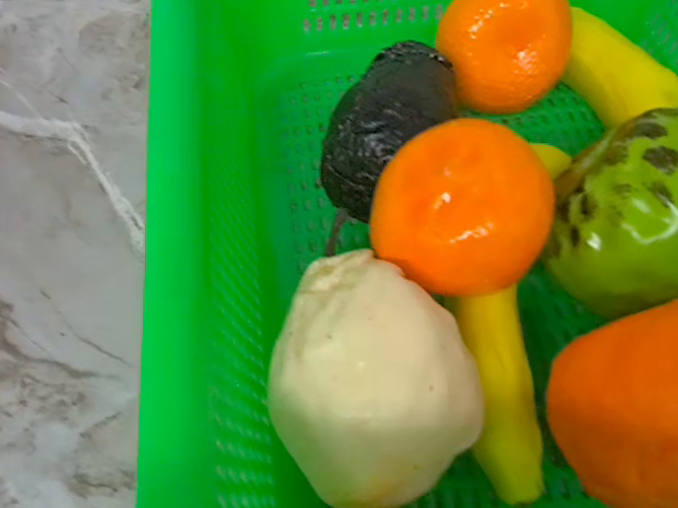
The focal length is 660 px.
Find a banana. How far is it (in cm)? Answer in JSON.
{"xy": [503, 388], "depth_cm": 22.8}
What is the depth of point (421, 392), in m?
0.195
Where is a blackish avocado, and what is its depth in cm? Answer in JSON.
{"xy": [382, 124], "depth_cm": 26.5}
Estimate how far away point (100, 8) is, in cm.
41.0
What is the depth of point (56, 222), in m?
0.326
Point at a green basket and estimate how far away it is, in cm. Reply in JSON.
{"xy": [202, 242], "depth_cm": 20.0}
